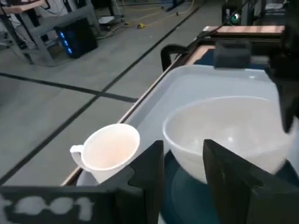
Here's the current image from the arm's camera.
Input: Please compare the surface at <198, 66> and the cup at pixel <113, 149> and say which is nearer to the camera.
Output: the cup at pixel <113, 149>
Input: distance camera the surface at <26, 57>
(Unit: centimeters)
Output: 343.2 centimeters
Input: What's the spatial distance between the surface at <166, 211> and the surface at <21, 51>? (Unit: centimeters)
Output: 374.6 centimeters
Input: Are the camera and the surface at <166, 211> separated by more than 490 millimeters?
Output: no
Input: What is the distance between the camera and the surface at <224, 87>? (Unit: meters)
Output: 0.485 meters
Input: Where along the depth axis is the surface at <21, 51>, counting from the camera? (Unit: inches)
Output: 128.8 inches
